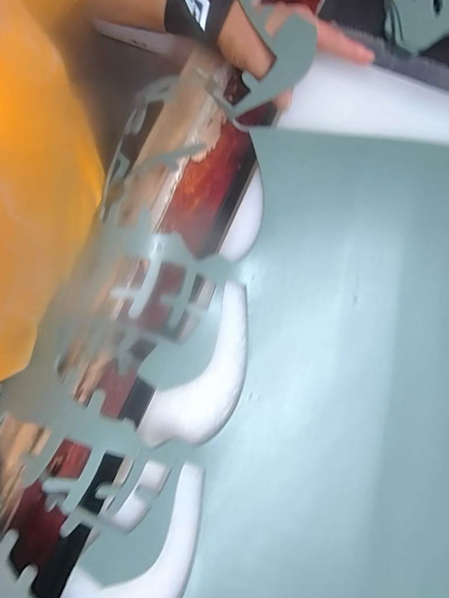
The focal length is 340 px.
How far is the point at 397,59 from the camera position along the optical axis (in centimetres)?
32.0

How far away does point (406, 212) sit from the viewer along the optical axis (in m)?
0.346

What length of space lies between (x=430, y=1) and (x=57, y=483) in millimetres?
533

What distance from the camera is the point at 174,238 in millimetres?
231

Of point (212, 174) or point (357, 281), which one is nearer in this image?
point (212, 174)

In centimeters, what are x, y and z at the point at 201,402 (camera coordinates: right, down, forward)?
(-1.9, 7.1, 26.9)

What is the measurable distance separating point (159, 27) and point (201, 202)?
16.9 cm

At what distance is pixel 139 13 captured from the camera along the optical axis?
0.882ft

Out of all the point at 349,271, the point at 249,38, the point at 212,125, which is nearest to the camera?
the point at 249,38

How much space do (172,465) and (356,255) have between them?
0.888 feet

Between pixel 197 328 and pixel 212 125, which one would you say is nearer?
pixel 197 328

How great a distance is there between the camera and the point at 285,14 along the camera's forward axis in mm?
249

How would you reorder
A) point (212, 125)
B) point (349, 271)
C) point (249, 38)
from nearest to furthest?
point (249, 38)
point (212, 125)
point (349, 271)

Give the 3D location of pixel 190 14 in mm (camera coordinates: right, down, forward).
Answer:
(-30, -253, 258)

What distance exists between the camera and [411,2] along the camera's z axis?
1.039ft

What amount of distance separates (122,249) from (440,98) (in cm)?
31.2

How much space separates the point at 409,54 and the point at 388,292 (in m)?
0.248

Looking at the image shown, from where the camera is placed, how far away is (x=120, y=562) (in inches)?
10.49

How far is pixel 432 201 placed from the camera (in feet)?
1.100

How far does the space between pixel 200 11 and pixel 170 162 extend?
135mm

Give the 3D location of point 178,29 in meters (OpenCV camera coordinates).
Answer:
(-0.043, -0.255, 0.276)

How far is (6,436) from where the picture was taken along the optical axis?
11.37 inches

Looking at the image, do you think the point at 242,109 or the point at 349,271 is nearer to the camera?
the point at 242,109
